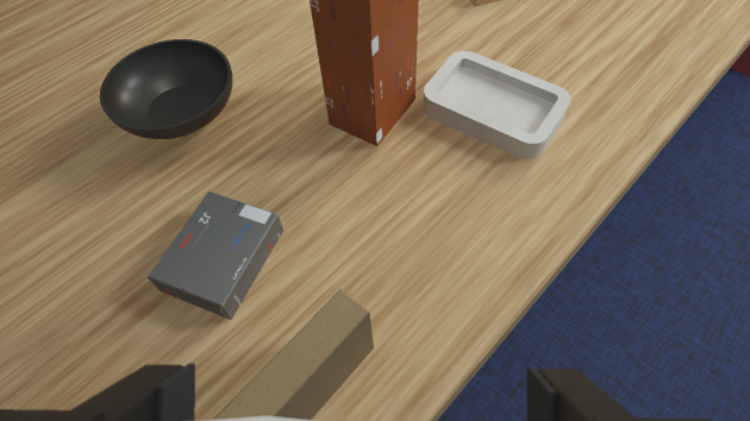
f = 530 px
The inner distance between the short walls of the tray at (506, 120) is 8 cm.
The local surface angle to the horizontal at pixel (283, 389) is 0°.
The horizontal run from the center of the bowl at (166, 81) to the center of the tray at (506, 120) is 24 cm.
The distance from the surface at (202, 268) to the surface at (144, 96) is 17 cm.
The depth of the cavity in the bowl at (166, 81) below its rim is 3 cm.
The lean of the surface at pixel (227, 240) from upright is 90°.
